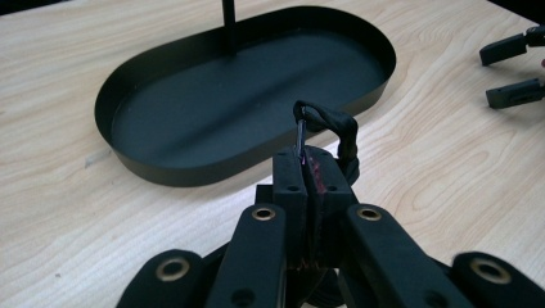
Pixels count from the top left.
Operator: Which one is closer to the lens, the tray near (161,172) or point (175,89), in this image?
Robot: The tray near (161,172).
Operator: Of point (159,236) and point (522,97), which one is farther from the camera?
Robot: Point (522,97).
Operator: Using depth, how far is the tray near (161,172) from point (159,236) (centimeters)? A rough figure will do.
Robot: About 5 centimeters.
